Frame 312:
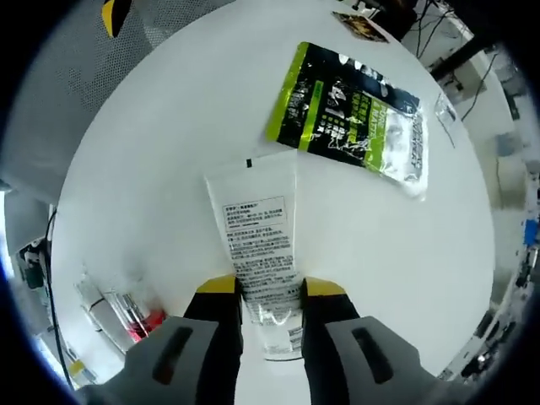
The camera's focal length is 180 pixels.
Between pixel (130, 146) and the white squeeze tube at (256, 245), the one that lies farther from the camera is pixel (130, 146).
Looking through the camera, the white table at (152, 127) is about 121 mm away.
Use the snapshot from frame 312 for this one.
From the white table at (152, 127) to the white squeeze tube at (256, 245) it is 131 mm.
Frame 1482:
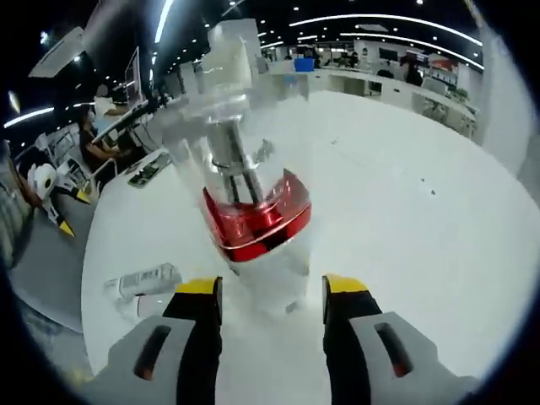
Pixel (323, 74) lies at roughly 2005 mm from the camera.
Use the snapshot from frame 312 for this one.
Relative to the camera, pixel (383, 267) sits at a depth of 124 mm.
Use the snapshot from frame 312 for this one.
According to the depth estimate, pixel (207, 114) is 122 mm from the camera.
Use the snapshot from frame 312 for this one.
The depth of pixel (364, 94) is 123 mm.
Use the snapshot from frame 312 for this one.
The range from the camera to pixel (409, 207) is 125 mm.
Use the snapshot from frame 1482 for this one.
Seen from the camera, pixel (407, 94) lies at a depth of 1232 mm.
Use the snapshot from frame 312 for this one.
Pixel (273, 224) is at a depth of 101 mm.
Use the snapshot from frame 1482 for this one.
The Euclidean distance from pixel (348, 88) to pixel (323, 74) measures 503 mm.
